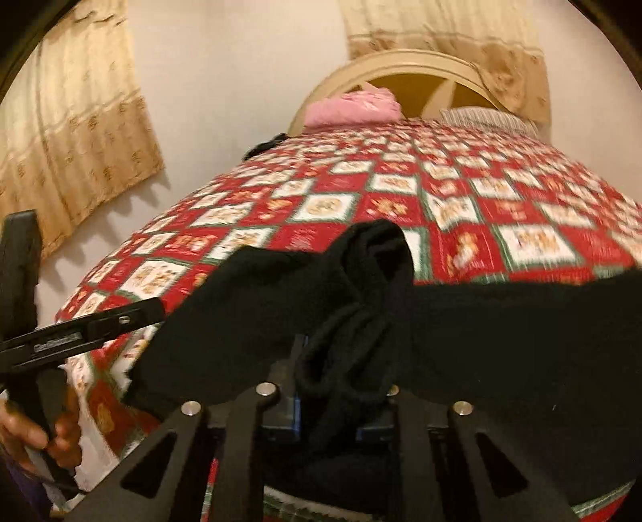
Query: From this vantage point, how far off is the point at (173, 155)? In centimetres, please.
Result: ~129.1 centimetres
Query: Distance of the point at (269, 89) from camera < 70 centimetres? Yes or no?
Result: no
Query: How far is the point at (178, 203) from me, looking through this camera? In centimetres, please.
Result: ~62.5 centimetres
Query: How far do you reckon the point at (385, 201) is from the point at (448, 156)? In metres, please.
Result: ~0.341 metres
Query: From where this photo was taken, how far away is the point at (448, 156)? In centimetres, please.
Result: ~49.9 centimetres
